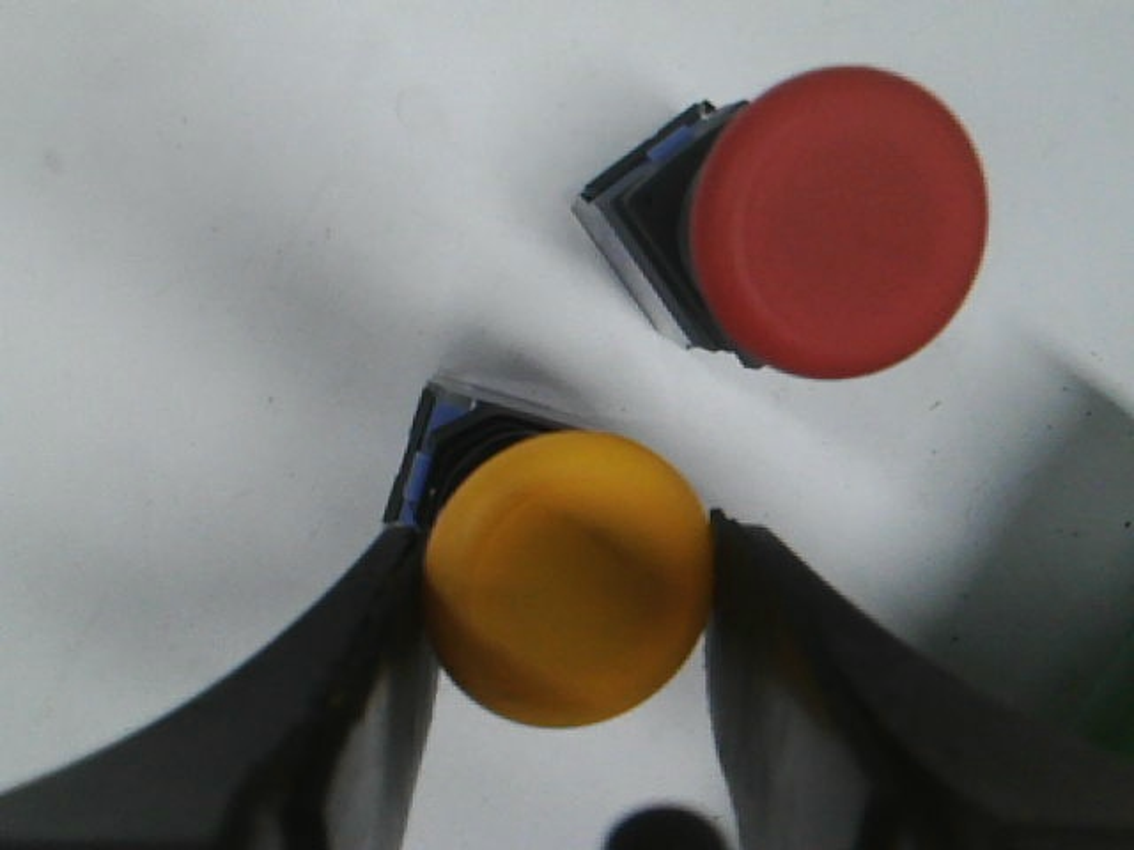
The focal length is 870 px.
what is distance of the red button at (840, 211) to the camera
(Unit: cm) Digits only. 10.6
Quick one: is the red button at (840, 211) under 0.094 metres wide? yes
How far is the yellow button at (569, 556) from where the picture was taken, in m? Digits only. 0.109
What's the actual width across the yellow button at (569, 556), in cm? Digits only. 3.7
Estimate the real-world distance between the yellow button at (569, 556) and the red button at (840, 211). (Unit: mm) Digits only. 54
